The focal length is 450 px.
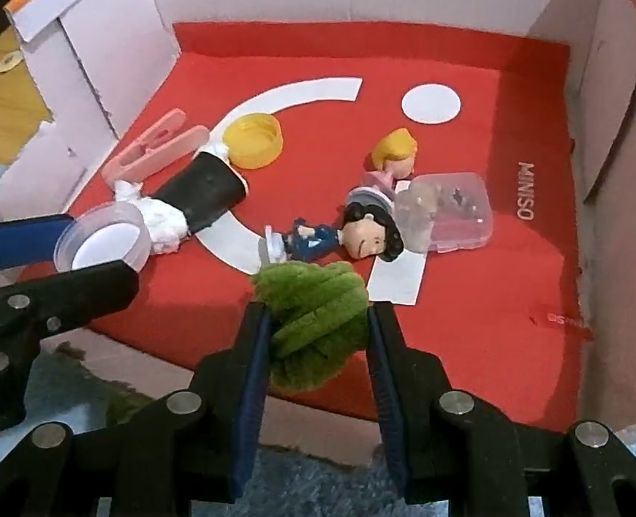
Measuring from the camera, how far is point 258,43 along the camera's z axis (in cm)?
26.3

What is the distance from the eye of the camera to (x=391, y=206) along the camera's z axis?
0.177 meters

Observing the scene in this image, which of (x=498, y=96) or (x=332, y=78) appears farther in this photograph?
(x=332, y=78)

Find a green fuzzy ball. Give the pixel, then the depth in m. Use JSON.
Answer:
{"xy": [311, 316], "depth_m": 0.114}

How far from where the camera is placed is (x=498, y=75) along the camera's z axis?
22.7cm

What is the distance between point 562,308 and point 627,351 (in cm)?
4.0

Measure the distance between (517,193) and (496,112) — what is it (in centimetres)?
5.5

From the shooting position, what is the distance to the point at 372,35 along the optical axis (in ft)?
0.782

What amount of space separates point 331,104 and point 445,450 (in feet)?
0.679

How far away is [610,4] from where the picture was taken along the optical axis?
151 millimetres

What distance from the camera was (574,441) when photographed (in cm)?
6.6

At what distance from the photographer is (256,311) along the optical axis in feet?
0.370

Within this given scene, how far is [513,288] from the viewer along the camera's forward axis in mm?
162

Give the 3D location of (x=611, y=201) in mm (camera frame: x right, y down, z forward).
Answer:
(120, -20, 156)

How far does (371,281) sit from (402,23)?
15.1cm

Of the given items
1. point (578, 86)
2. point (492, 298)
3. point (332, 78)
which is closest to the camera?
point (492, 298)

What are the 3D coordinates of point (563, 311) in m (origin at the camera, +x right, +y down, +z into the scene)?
(0.092, 0.022, 0.152)

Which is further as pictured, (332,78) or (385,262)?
(332,78)
